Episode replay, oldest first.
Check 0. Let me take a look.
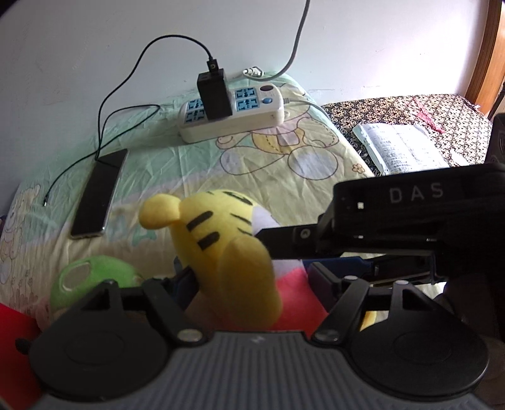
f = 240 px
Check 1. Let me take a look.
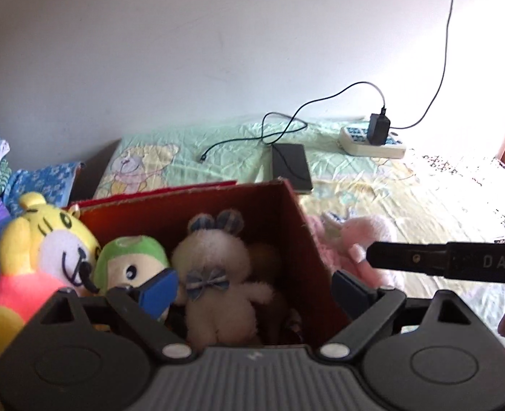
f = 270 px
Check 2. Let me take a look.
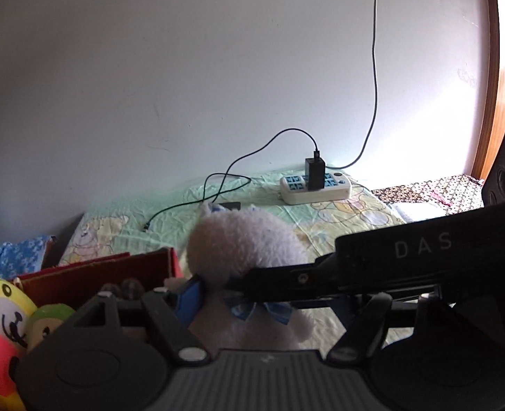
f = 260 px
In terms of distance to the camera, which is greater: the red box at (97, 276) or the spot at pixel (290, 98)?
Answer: spot at pixel (290, 98)
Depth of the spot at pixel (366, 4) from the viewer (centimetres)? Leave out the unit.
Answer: 54.7
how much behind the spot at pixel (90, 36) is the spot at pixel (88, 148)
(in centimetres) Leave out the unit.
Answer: 13.9
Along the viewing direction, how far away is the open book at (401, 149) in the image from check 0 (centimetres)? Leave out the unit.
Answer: 45.0
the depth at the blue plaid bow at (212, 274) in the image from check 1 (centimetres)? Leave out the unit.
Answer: 24.1
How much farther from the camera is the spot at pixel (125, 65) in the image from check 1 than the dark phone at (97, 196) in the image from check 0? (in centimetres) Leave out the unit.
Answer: 22.6
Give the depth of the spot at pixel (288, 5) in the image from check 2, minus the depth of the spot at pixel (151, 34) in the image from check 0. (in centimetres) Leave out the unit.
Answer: 20.2
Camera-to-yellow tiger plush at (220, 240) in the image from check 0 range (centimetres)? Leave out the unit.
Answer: 12.7
